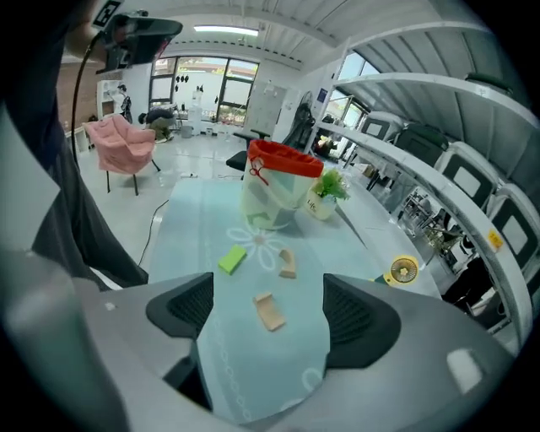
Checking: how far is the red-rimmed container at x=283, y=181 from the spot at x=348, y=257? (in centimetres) 30.8 centimetres
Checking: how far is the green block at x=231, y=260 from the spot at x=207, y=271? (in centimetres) 5.1 centimetres
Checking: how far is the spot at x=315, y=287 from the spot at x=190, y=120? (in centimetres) 446.1 centimetres
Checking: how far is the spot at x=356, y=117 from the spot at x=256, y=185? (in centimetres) 600.8 centimetres
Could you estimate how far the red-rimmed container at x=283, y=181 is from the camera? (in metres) 0.250 metres
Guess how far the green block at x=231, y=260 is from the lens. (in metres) 0.237 metres
